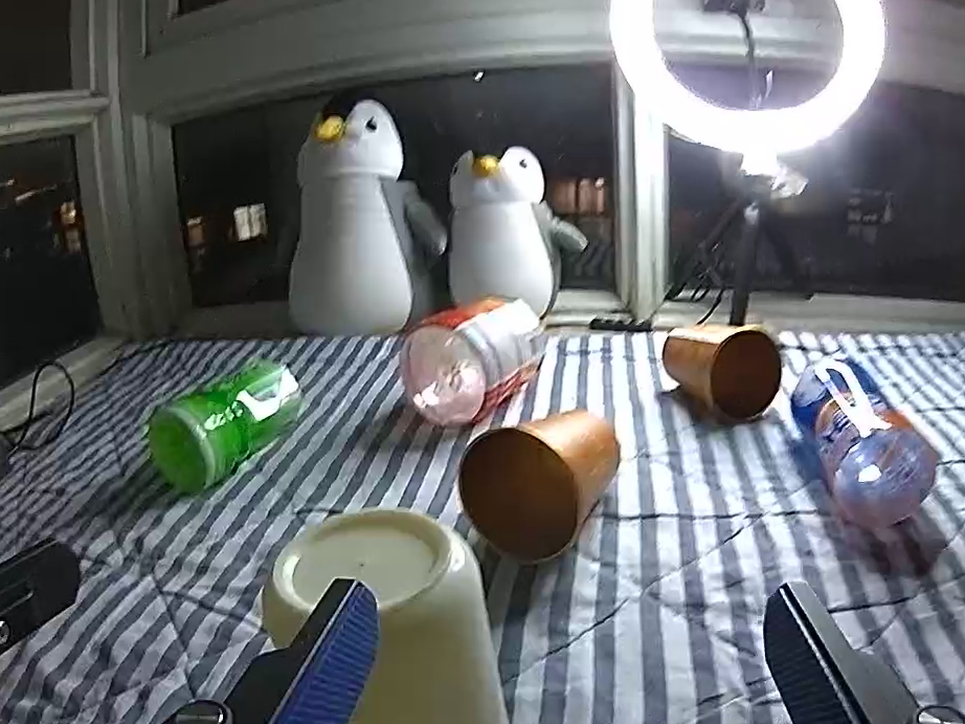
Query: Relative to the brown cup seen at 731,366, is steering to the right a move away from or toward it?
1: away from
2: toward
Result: 2
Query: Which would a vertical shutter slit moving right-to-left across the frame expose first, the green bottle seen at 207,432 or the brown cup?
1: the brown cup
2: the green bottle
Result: 1
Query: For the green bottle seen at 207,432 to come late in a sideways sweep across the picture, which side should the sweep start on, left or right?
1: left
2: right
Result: 2
